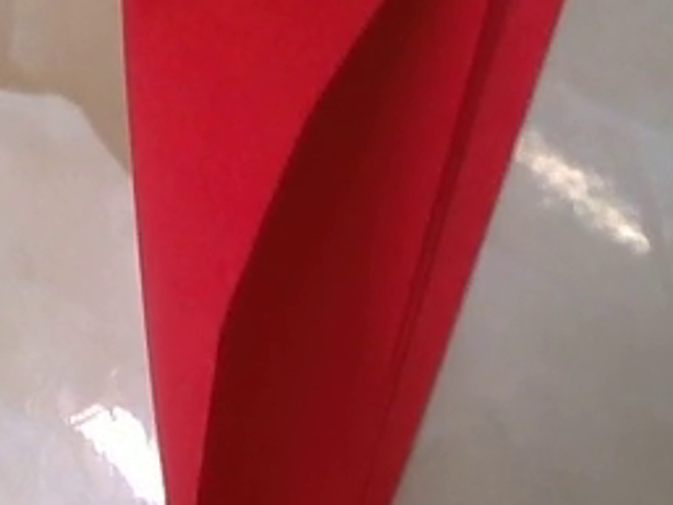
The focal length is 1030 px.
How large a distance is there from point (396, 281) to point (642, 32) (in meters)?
0.027

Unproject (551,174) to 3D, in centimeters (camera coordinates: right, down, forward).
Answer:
(1.7, -0.6, 8.5)

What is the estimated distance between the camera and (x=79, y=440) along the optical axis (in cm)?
10.2

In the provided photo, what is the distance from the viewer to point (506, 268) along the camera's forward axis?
86 mm

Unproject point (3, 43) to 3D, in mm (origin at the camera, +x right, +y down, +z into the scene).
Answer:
(-35, -22, 108)

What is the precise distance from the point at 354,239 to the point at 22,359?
41 mm

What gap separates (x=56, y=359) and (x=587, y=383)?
0.173 ft

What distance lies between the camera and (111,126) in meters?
0.102

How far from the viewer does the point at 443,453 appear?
0.087 m

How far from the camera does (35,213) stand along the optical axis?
10.6 centimetres

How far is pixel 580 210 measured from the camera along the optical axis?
0.084m

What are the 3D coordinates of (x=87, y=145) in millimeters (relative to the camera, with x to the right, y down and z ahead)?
(-25, -11, 103)

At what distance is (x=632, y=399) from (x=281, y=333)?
2.9 centimetres

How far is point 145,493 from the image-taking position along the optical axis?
0.099 meters

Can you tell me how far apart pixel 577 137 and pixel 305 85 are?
22mm

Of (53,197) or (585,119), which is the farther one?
(53,197)

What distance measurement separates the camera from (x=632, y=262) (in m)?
0.082

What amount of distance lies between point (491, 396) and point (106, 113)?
4.7cm

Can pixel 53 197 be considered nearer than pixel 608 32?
No

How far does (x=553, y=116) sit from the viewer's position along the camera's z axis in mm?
85
